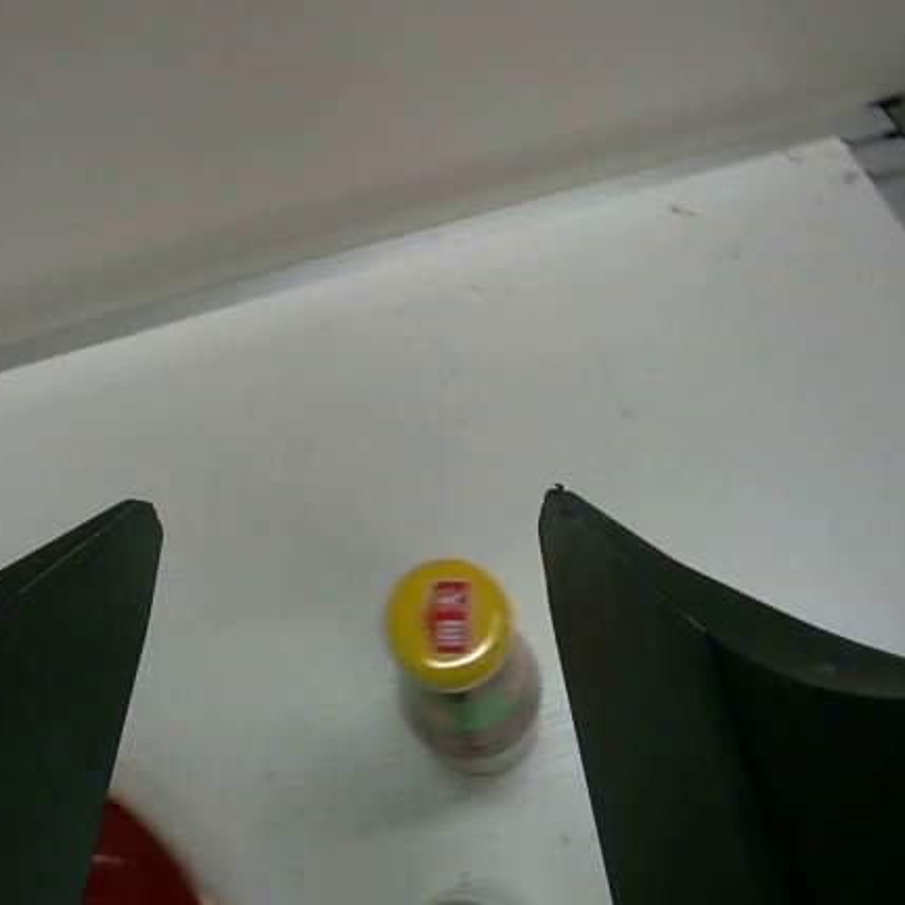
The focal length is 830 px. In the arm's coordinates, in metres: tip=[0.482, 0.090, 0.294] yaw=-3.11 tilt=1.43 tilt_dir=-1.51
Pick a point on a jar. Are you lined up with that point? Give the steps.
Jar: pixel (470, 686)
Going straight down, the gripper lands at: (409, 634)
Offset right in the image ≈ 0.014 m
Offset up in the image ≈ -0.012 m
Image right, in the arm's axes = (cos(yaw), sin(yaw)) = (cos(-3.11), sin(-3.11)) = (-1.000, -0.032)
Image up, in the arm's axes = (-sin(yaw), cos(yaw)) = (0.032, -1.000)
Move = offset right * image right + offset up * image up = 0.014 * (-1.000, -0.032) + (-0.012) * (0.032, -1.000) = (-0.014, 0.012) m
New position = tip + move = (0.482, 0.090) + (-0.014, 0.012) = (0.468, 0.102) m
Length of the move = sqrt((-0.014)^2 + 0.012^2) = 0.018 m
Lined up (within 0.02 m)? 0.018 < 0.02, so yes
